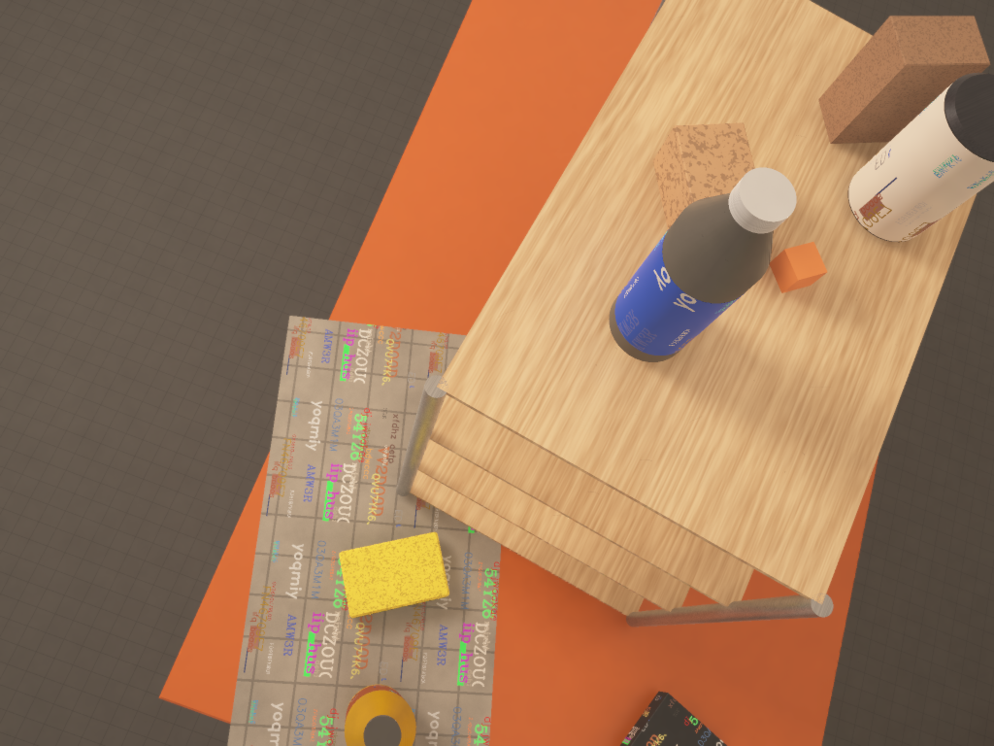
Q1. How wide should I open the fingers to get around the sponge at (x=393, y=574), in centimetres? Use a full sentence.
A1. The sponge at (x=393, y=574) measures 6.6 cm across.

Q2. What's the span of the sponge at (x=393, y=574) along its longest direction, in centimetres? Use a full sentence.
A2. The actual length of the sponge at (x=393, y=574) is close to 10.2 cm.

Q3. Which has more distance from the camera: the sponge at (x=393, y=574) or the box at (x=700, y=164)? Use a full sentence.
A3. In this photo, of the box at (x=700, y=164) and the sponge at (x=393, y=574), the more distant one is the sponge.

